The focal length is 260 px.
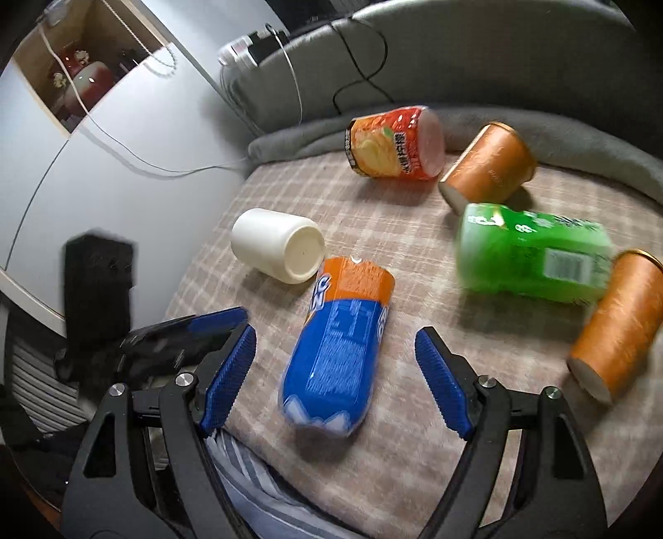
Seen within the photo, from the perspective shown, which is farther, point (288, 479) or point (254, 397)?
point (254, 397)

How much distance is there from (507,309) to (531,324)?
25 mm

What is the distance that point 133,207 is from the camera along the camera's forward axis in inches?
15.61

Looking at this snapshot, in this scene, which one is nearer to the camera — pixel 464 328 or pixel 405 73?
pixel 464 328

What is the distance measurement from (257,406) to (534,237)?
0.279 meters

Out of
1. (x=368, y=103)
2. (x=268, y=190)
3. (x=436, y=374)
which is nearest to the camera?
(x=436, y=374)

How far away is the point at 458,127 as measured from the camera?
0.245 meters

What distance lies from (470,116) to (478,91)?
1.64 inches

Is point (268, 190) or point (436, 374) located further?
point (268, 190)

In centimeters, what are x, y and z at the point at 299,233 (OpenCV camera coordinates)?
(-3.3, -2.8, 24.6)

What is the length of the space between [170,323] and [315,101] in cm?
40.1

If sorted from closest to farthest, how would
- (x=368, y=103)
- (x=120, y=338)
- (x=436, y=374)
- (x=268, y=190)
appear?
(x=436, y=374)
(x=120, y=338)
(x=368, y=103)
(x=268, y=190)

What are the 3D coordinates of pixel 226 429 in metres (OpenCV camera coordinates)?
(-0.120, 0.188, 0.224)

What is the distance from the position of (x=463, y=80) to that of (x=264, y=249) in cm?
30.6

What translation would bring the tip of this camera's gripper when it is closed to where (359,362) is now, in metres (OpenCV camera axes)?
(0.016, 0.028, 0.026)

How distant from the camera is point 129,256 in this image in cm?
18.0

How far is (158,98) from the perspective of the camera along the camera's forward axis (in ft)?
1.191

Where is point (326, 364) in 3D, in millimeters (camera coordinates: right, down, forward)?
(-5, 64, 151)

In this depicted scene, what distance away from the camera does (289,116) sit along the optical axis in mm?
447

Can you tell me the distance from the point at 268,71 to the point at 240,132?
0.223 m

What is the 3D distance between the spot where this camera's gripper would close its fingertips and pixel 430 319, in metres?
0.103

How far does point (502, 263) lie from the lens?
13.7 cm

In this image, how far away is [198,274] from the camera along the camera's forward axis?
0.417m

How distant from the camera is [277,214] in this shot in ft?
0.877

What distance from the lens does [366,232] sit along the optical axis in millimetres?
280

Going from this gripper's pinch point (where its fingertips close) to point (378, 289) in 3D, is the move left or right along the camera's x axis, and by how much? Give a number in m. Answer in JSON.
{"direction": "right", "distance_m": 0.031}

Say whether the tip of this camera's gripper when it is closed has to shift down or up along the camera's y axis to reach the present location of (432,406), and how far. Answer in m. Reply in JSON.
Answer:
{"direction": "down", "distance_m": 0.069}
